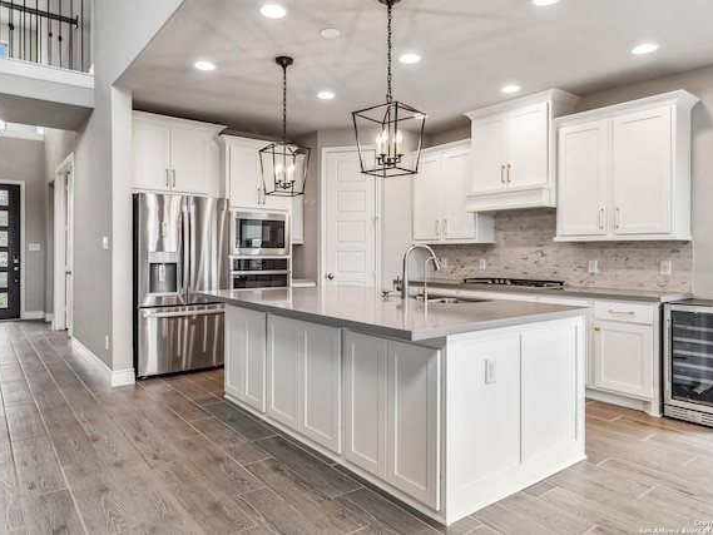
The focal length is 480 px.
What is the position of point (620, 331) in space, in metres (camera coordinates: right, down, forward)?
(2.05, 0.50, 3.79)

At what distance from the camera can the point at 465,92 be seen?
4473 millimetres

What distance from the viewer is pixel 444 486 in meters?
2.09

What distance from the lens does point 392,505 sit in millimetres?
2252

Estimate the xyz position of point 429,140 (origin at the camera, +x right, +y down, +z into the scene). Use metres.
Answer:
(0.92, -1.61, 6.16)

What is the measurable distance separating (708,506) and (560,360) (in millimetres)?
888

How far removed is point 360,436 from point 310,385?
1.60 ft

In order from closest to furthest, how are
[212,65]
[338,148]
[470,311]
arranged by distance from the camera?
[470,311], [212,65], [338,148]

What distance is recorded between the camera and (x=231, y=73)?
400 centimetres

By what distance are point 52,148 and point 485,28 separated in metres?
7.27

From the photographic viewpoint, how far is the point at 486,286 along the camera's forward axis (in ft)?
15.5

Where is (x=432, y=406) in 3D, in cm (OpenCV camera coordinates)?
(33, 61, 211)

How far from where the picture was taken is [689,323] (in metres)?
3.50

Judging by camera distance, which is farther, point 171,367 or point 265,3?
point 171,367

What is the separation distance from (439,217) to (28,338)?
5691mm

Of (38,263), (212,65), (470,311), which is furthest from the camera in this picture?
(38,263)

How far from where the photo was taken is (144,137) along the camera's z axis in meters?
4.73

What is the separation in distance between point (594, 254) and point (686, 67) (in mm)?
1638

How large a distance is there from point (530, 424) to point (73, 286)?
584cm

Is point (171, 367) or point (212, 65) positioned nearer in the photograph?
point (212, 65)

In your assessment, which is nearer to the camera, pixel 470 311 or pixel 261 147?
pixel 470 311

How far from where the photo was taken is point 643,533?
2061mm

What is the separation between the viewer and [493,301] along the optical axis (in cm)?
302
